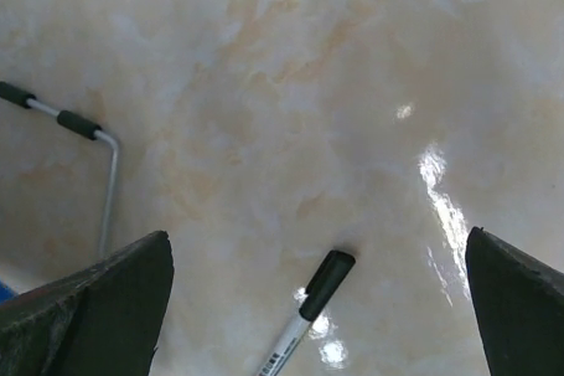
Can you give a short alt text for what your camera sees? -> A black-capped marker lies on a shiny beige marbled surface between two dark gripper fingers, with a bent metal rod at the left.
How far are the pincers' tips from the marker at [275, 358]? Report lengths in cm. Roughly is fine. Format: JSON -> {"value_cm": 15}
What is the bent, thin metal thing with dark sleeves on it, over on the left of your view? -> a bent metal rod with dark grips
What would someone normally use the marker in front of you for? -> It is normally used for writing or drawing.
